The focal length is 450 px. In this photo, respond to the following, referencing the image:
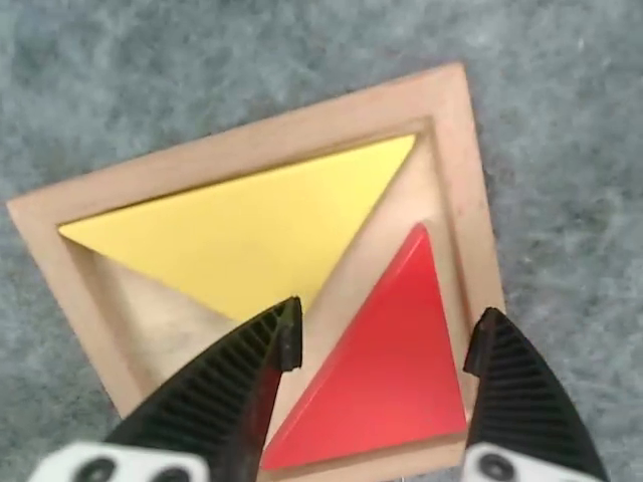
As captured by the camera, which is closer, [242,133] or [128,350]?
[242,133]

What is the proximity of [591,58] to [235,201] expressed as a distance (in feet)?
0.323

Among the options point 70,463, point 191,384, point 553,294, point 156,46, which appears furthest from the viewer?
point 553,294

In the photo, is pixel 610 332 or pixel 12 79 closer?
pixel 12 79

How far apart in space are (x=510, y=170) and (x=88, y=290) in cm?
12.6

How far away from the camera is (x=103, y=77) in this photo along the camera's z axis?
0.116 meters

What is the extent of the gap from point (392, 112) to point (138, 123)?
2.62 inches

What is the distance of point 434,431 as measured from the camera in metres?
0.152

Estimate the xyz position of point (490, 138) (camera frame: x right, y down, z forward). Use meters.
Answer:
(0.042, -0.028, 0.121)

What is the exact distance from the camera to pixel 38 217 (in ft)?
0.405

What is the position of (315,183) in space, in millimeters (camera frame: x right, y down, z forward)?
(-4, -15, 120)

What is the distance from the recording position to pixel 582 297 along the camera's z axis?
0.452ft

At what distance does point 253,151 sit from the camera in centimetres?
11.9

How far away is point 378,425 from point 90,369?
0.095m

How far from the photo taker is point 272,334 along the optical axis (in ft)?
0.359

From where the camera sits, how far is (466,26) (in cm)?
11.2

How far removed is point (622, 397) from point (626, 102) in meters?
0.096

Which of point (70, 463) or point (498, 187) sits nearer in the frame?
point (70, 463)

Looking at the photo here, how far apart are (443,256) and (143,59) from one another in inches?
3.79

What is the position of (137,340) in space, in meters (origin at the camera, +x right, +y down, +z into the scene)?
(-0.060, 0.031, 0.141)

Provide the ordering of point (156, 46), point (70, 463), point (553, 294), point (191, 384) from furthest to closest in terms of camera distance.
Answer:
1. point (553, 294)
2. point (156, 46)
3. point (191, 384)
4. point (70, 463)

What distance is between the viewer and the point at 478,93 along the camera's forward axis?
4.62 inches

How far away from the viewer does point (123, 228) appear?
0.407 ft
